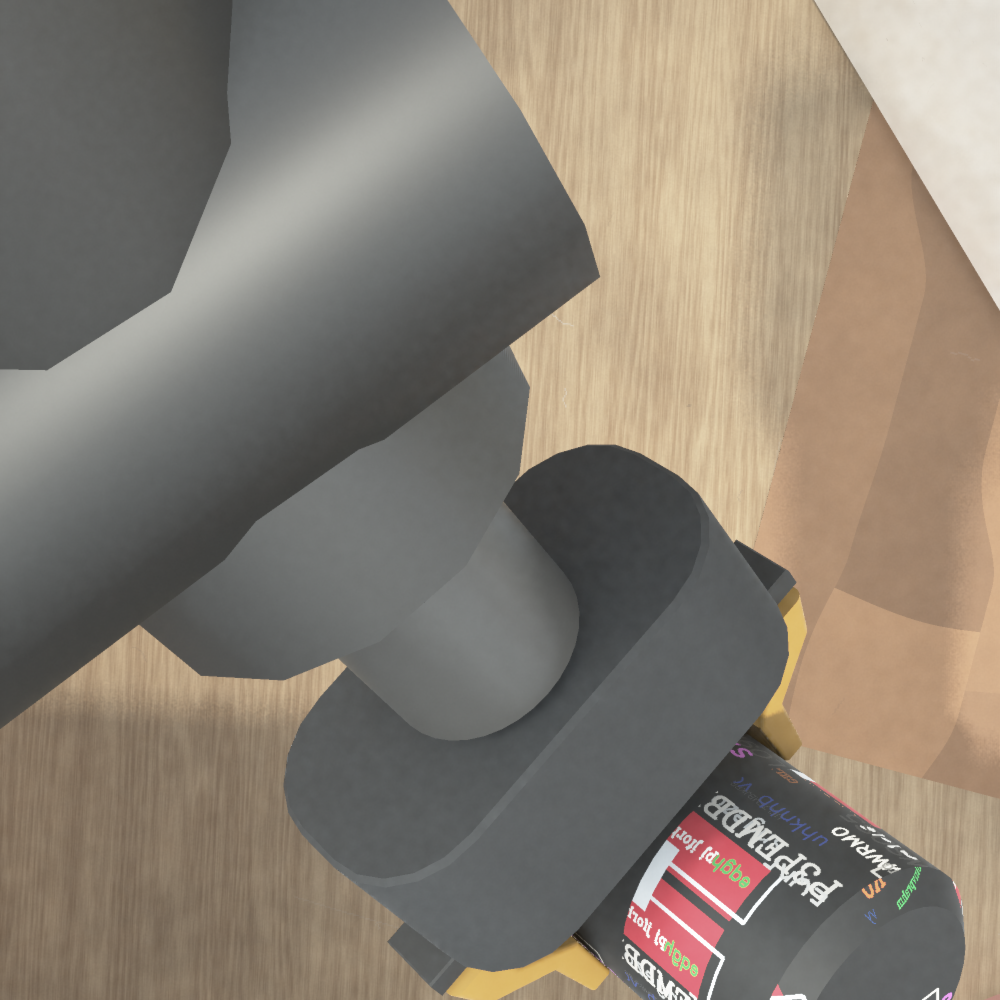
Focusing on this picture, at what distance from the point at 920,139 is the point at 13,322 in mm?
488

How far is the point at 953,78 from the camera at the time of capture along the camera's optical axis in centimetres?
58.6

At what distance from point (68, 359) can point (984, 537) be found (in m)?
0.504

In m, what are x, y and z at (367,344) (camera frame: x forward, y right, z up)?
(0.252, -0.018, 0.021)

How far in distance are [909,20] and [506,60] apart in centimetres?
15.6

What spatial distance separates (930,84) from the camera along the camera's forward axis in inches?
24.00

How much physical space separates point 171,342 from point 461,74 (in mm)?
51

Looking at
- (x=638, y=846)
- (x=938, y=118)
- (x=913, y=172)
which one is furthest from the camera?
(x=913, y=172)

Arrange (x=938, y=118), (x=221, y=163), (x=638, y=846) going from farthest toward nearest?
(x=938, y=118) > (x=638, y=846) > (x=221, y=163)

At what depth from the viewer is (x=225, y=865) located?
68.1cm

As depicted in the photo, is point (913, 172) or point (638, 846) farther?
point (913, 172)

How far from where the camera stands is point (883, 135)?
26.73 inches

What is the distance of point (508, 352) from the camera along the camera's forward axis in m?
0.318

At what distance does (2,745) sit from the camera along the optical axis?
0.681m

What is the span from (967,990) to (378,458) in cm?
48.2

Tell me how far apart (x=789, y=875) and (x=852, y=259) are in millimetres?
344

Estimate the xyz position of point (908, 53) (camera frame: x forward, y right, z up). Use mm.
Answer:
(613, 137, 149)

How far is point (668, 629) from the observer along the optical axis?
1.178 feet

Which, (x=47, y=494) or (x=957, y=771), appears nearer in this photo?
(x=47, y=494)

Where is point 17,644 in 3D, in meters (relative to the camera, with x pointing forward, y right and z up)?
(0.257, -0.068, -0.020)

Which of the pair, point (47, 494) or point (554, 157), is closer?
point (47, 494)

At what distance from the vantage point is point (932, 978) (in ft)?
1.320

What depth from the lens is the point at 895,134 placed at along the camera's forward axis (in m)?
0.675
